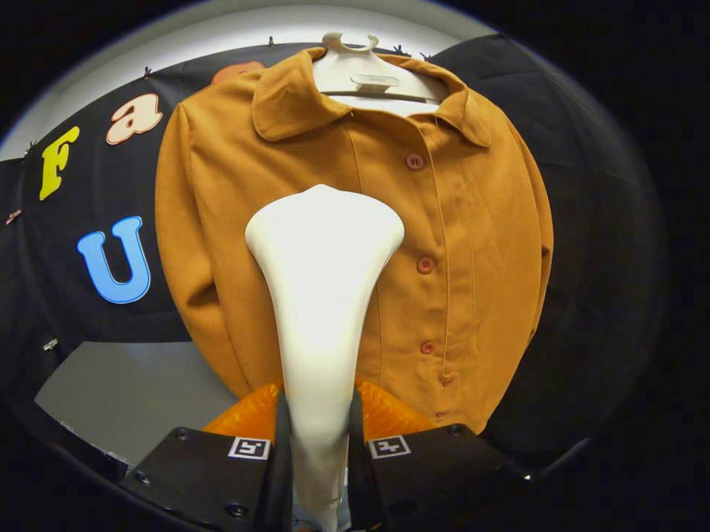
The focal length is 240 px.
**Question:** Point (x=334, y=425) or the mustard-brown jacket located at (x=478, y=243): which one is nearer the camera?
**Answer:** Point (x=334, y=425)

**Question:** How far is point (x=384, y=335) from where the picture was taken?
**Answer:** 21.4 centimeters

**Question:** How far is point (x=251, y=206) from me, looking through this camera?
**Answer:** 17.1 centimeters

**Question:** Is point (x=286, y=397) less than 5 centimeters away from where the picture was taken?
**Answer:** Nope

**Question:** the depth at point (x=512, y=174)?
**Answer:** 21.3 centimeters

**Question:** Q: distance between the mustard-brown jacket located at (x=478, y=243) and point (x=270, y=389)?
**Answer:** 22.3 centimeters

